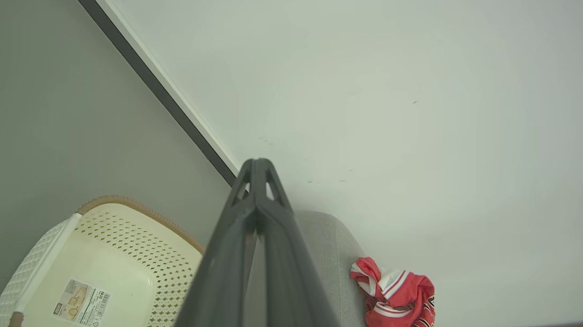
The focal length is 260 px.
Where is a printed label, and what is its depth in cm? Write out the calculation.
Pixel: (84, 300)
Opposite edges: (61, 296), (104, 312)
Apparent size = √((104 − 61)² + (312 − 296)²) = 46 px
True size ≈ 7.9 cm
Distance from the camera = focal length × true size ÷ apparent size = 260 × 7.9 ÷ 46 = 44.7 cm
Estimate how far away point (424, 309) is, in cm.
52.9
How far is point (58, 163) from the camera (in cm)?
45.2
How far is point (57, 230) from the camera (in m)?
0.325
